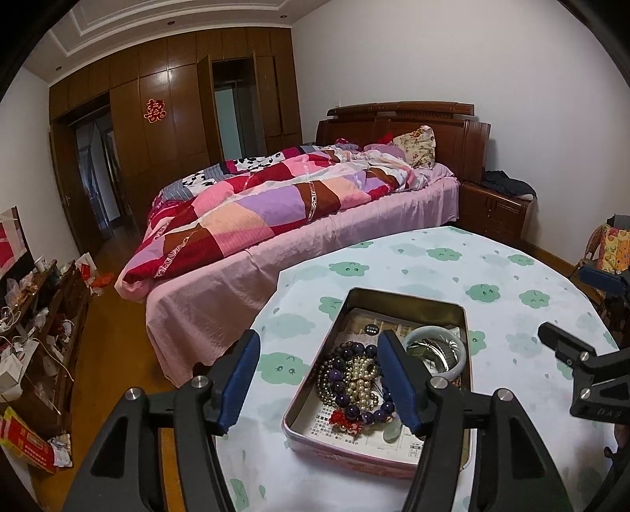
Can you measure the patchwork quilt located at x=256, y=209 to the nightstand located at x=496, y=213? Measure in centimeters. 150
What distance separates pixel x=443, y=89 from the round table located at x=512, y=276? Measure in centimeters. 204
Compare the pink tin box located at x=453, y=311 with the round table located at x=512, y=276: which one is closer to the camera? pink tin box
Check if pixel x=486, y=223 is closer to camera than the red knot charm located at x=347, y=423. no
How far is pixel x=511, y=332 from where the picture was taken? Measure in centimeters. 26
